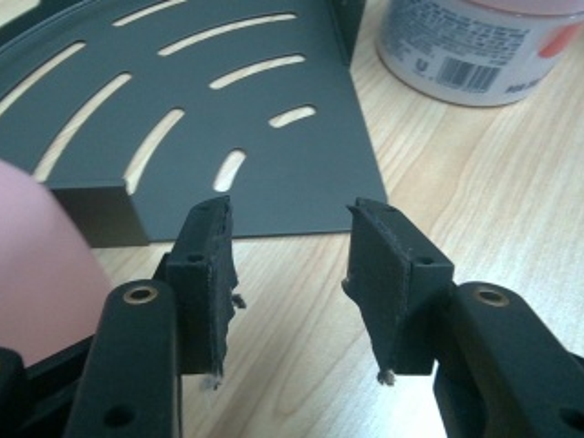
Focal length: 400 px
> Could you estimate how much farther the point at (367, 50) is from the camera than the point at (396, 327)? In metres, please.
0.152 m
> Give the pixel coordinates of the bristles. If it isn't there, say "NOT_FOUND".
NOT_FOUND
